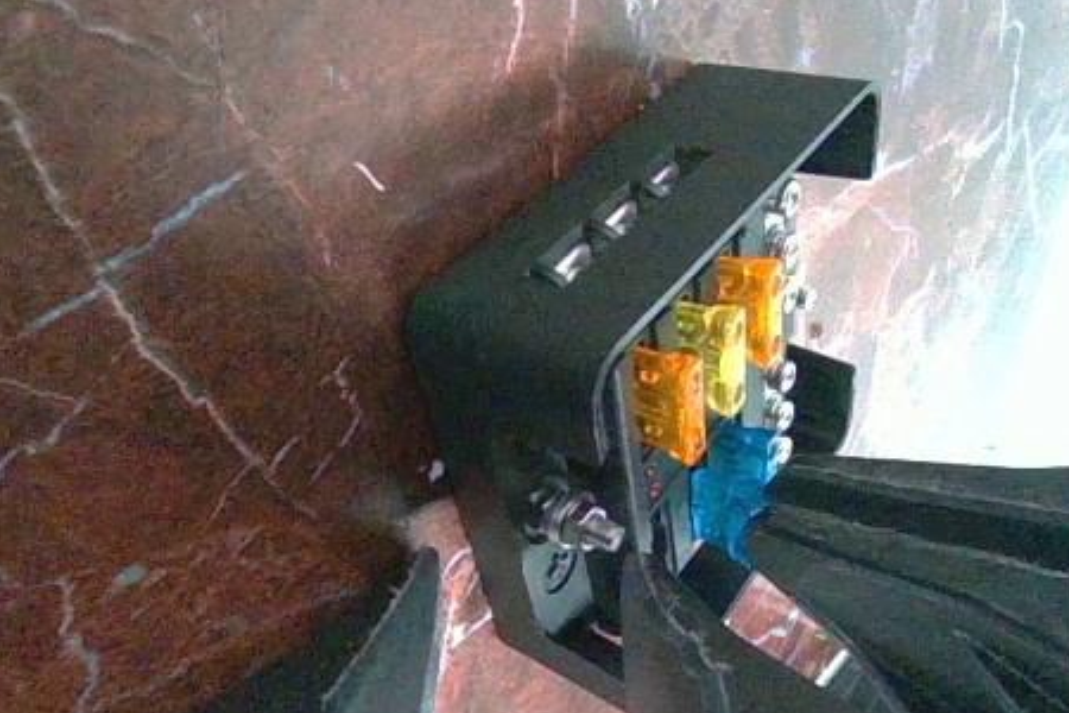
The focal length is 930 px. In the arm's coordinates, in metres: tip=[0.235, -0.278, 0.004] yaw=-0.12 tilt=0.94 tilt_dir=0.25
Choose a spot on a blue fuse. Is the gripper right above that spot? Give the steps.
Blue fuse: pixel (725, 490)
Where the gripper would land: (494, 561)
Error right in the picture: about 0.038 m
Error up in the picture: about 0.001 m
Picture right, in the arm's axes = (cos(yaw), sin(yaw)) = (cos(-0.12), sin(-0.12)) = (0.993, -0.120)
Picture up, in the arm's axes = (-sin(yaw), cos(yaw)) = (0.120, 0.993)
Move = error right * picture right + error up * picture up = 0.038 * (0.993, -0.120) + 0.001 * (0.120, 0.993) = (0.038, -0.004) m
Target = tip + move = (0.235, -0.278) + (0.038, -0.004) = (0.273, -0.282) m
Distance to move = sqrt(0.038^2 + (-0.004)^2) = 0.038 m
Lined up (within 0.02 m)? 0.038 >= 0.02, so no
